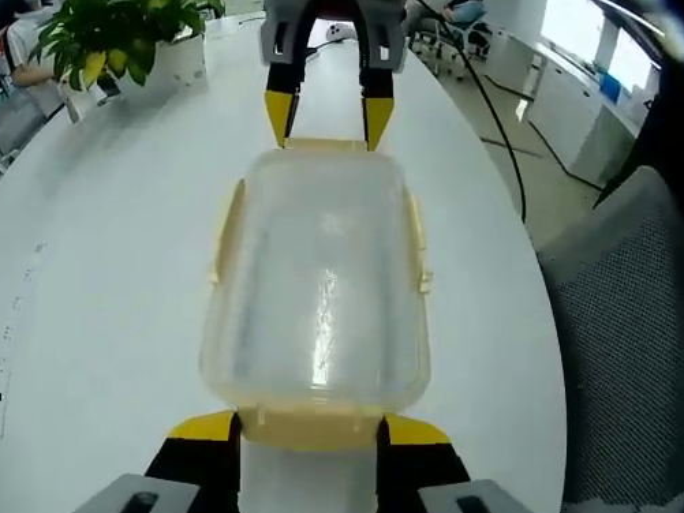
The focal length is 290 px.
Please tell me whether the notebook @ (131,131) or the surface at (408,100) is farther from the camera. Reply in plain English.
The camera can't see the notebook from here.
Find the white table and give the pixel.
(97,285)
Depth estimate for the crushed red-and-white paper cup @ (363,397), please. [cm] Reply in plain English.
I don't see any crushed red-and-white paper cup in this image.
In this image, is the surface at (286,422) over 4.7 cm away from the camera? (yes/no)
yes
